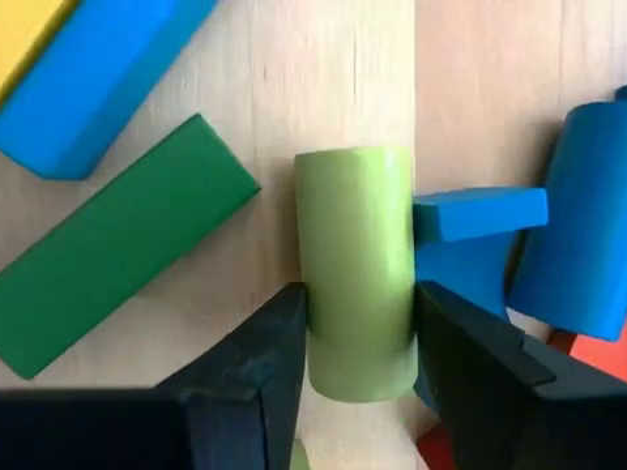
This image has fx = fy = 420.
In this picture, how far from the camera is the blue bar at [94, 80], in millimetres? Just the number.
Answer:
84
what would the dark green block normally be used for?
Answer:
It looks like a toy building block, normally used for stacking and building things in play.
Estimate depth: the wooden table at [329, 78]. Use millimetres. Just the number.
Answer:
113
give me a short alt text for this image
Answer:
A black gripper closing around a light green cylinder among colorful blocks on a wooden surface.
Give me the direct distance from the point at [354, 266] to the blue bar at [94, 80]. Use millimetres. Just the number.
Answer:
66
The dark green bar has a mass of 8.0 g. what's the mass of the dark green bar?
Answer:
8.0 g
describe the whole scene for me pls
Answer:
Black gripper fingers are on either side of a light green cylinder on a pale wooden surface. Blue, dark green, yellow and red blocks are scattered around it. Several of the blocks are cut off by the edges of the image.
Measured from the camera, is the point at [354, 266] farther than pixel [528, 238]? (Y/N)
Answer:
N
